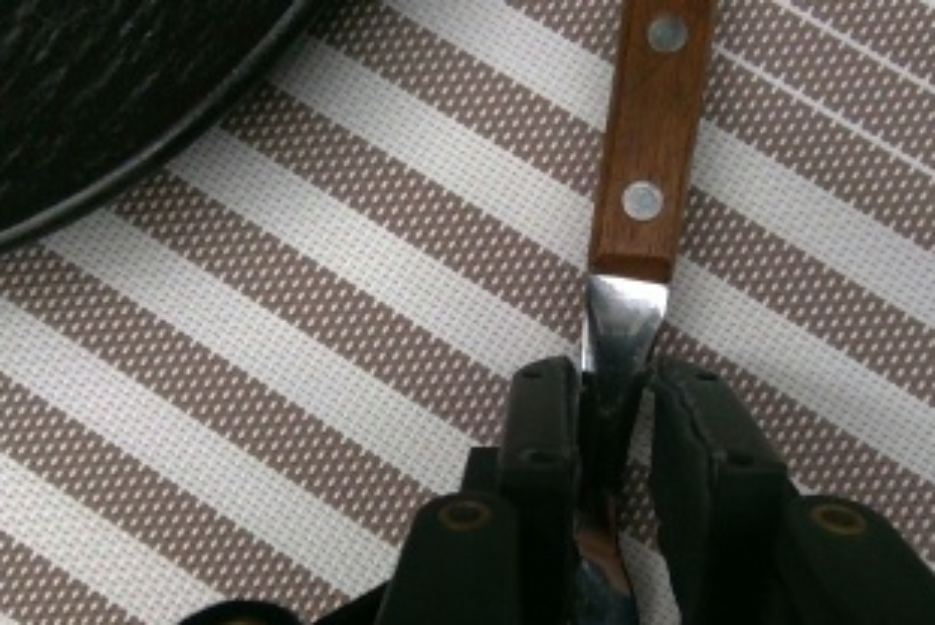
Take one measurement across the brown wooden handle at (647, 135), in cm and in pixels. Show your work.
Actual span ≈ 1.1 cm
Endpoints: (609, 130), (692, 142)
Apparent span = √((692 − 609)² + (142 − 130)²) = 84 px
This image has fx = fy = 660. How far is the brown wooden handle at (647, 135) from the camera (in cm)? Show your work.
Depth = focal length × actual span / apparent span = 660 × 1.1 / 84 = 8.6 cm
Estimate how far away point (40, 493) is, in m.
0.114
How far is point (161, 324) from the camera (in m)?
0.114
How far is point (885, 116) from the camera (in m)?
0.113
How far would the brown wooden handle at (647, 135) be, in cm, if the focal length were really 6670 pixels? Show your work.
Depth = focal length × actual span / apparent span = 6670 × 1.1 / 84 = 87.3 cm
